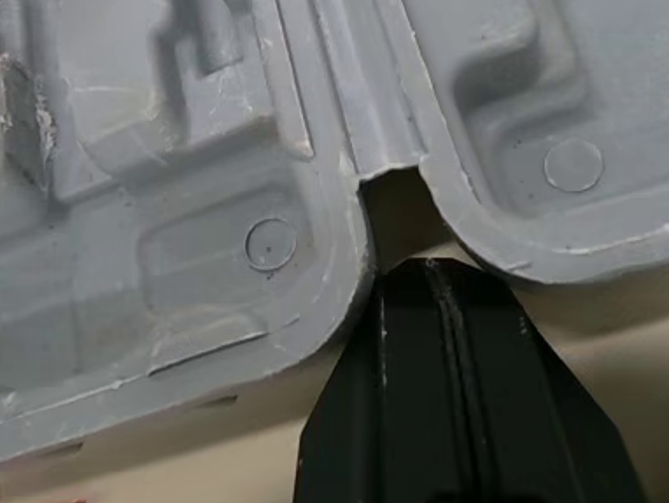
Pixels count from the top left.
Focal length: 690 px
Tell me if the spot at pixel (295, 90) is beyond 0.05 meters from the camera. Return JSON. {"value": true}
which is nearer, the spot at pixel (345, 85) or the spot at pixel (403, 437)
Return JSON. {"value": "spot at pixel (403, 437)"}
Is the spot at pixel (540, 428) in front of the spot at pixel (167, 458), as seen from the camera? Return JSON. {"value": true}
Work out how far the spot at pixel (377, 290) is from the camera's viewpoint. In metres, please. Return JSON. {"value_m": 0.082}
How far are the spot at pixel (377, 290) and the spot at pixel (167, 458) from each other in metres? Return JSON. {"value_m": 0.051}
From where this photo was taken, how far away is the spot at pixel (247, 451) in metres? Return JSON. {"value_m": 0.107}
